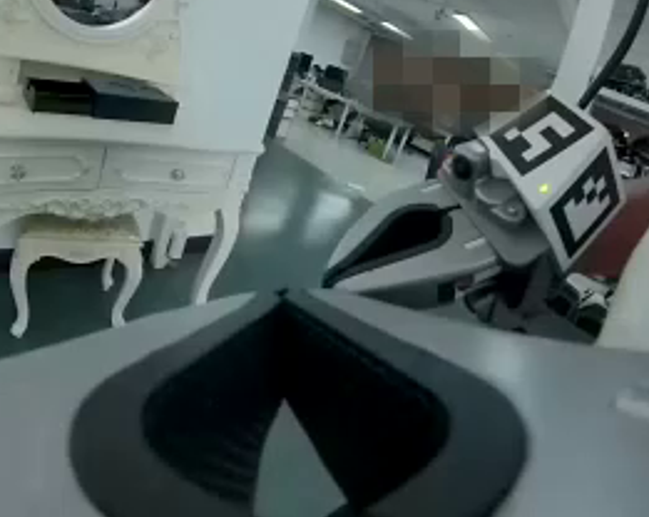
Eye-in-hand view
Say the depth of the small stool at x=73, y=229.
a. 1.74 m
b. 0.99 m
b. 0.99 m

what is distance of the dark box at x=98, y=93 to the camera
a. 0.42 m
b. 0.11 m
c. 0.83 m
d. 0.22 m
c. 0.83 m

When you look at this photo, can you tell me which of the two, the surface at x=481, y=197 or the surface at x=376, y=354, is positioned farther away from the camera that took it?
a. the surface at x=481, y=197
b. the surface at x=376, y=354
a. the surface at x=481, y=197

Find the depth of the surface at x=100, y=279.
a. 1.05 m
b. 1.57 m
b. 1.57 m

